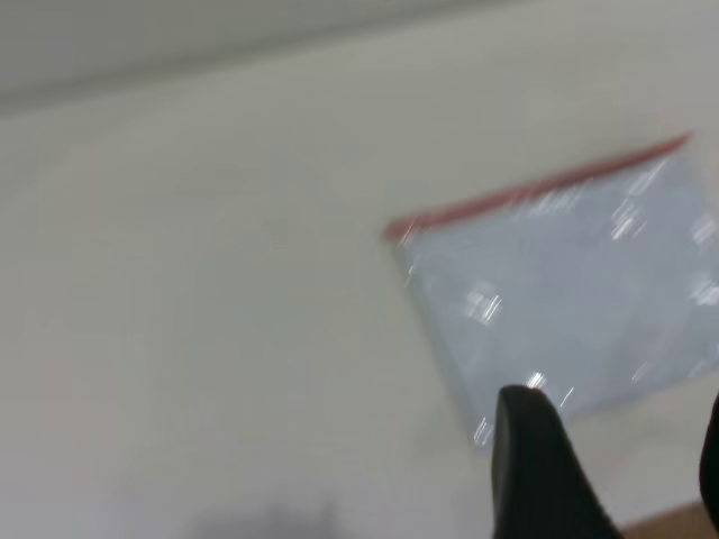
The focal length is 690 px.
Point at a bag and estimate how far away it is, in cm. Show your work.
Location: (561, 292)
Edge pixels: (536, 181), (606, 404)
Apparent span = √((606 - 536)² + (404 - 181)²) = 234 px
Actual span ≈ 19.5 cm
Depth = focal length · actual span / apparent span = 690 · 19.5 / 234 = 57.5 cm
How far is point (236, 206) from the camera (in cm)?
56.9
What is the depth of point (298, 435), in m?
0.51
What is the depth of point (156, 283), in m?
0.54
